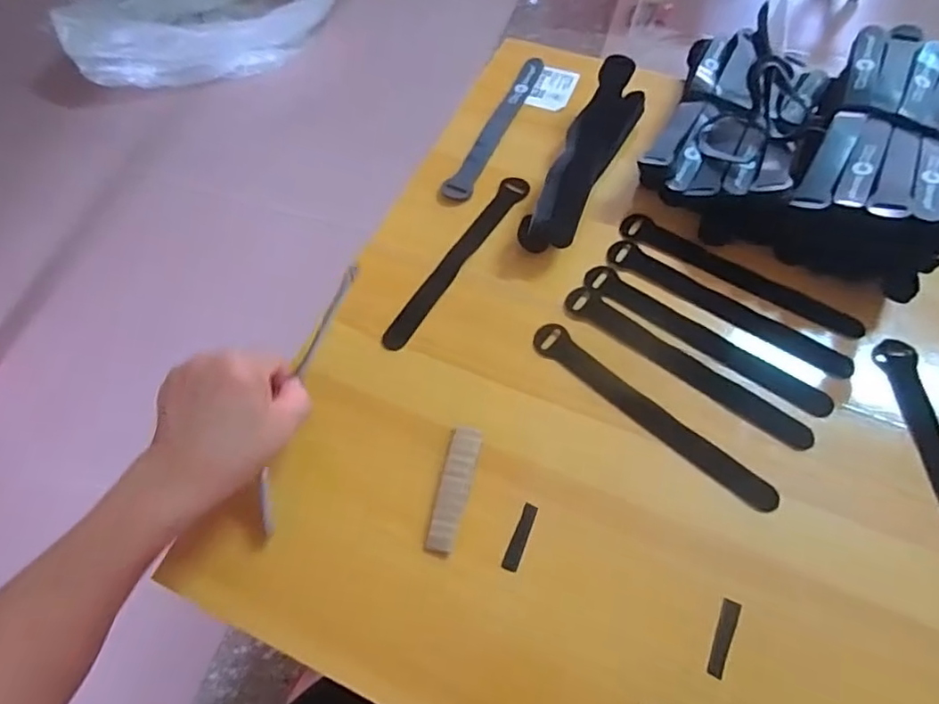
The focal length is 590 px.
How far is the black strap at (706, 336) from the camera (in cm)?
44.6
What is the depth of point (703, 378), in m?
0.435
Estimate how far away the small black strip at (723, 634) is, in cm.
35.3
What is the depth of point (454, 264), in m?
0.485
